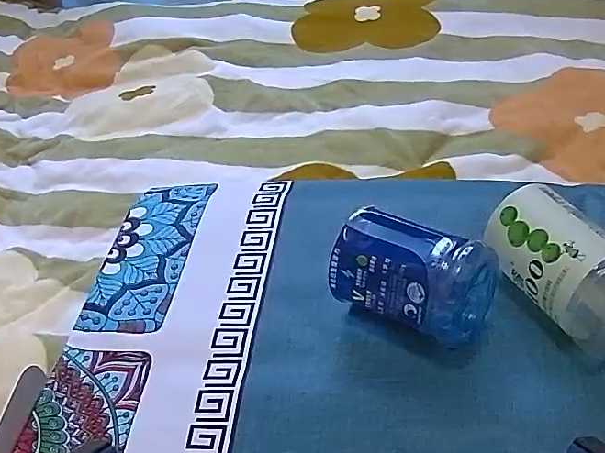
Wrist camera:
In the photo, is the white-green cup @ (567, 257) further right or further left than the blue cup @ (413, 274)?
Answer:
right
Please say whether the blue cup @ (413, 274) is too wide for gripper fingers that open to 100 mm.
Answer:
no
